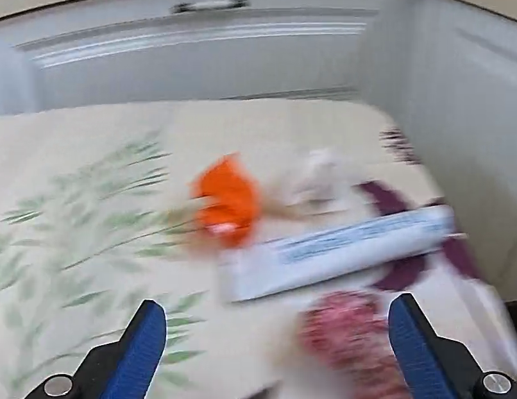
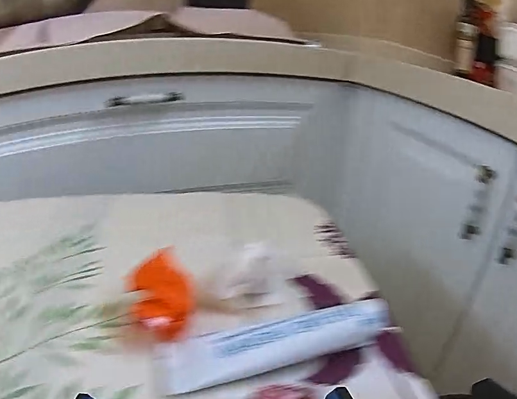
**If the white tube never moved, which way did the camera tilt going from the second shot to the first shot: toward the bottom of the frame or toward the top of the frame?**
toward the bottom of the frame

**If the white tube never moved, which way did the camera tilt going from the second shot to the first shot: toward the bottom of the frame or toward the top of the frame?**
toward the bottom of the frame

